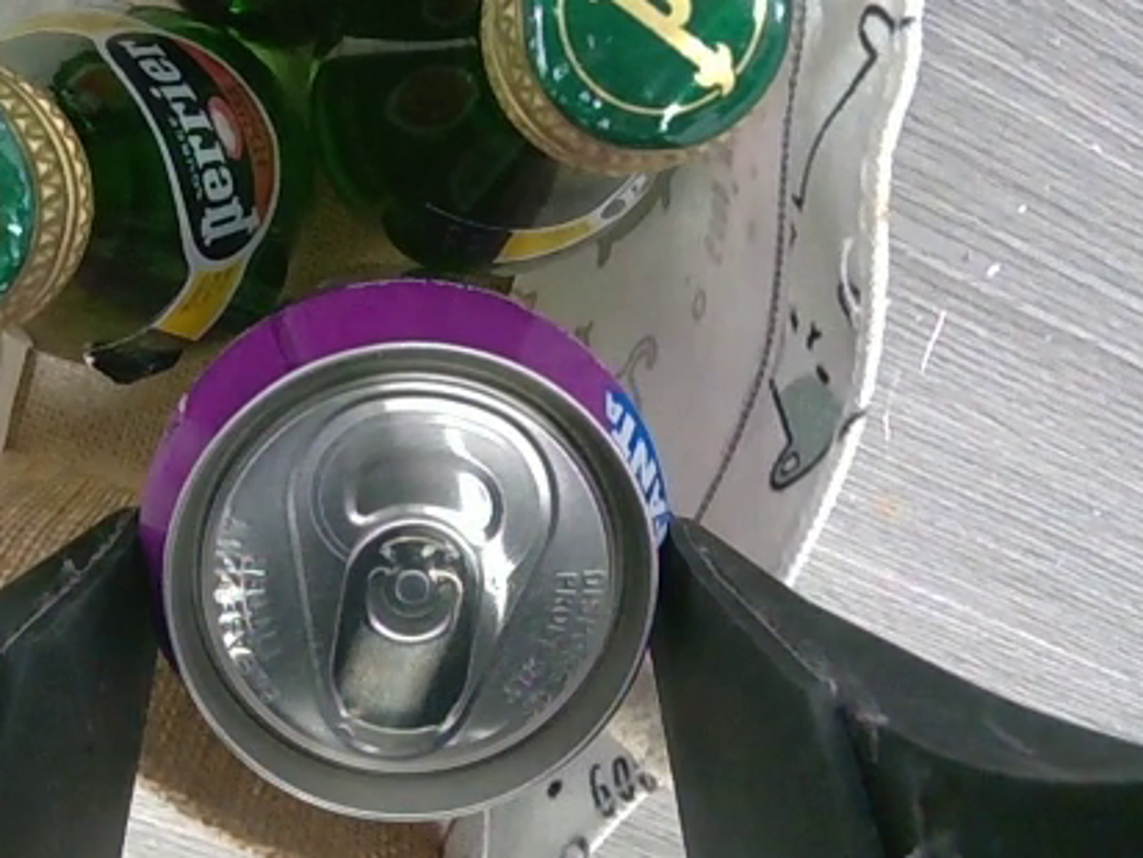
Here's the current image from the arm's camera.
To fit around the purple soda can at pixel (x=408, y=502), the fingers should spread 2.2 inches.
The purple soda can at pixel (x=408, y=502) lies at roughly 4.6 inches from the camera.
